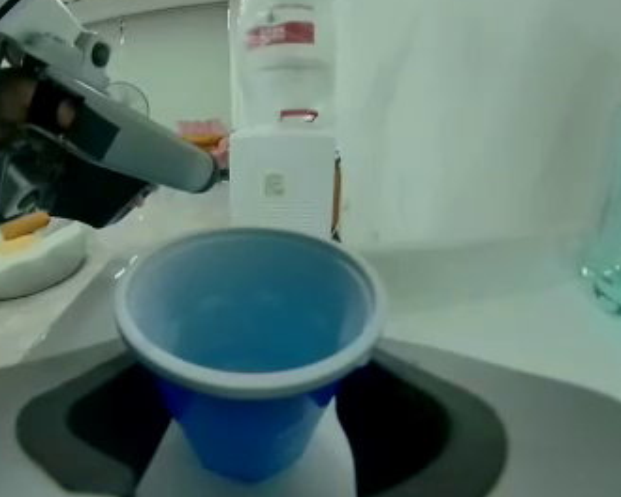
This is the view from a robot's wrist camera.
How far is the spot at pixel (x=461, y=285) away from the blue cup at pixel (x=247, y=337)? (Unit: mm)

Close to 650 mm.

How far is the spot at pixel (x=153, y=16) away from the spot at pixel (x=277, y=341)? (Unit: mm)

Close to 4651 mm.

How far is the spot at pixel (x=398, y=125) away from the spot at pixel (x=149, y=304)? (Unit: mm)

Close to 1019 mm.

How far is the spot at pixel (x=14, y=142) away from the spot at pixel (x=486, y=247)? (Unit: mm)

Close to 692 mm.

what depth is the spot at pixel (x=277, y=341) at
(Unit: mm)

Looks like 110 mm.

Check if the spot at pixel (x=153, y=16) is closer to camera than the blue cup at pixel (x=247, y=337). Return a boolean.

False

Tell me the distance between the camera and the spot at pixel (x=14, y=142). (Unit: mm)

I'd say 95 mm.

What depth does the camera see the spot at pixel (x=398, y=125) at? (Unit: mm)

It's about 927 mm away.

